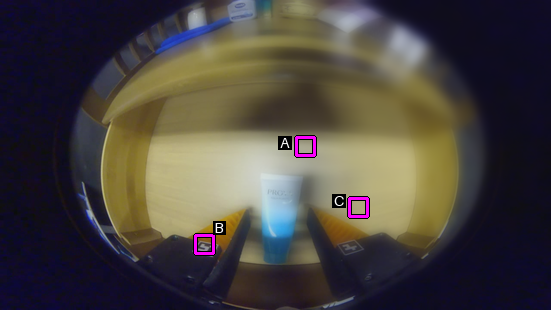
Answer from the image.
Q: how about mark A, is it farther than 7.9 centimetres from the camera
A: Yes.
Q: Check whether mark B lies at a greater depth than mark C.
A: No.
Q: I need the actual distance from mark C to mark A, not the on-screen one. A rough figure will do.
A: The straight-line distance between mark C and mark A is 12 centimetres.
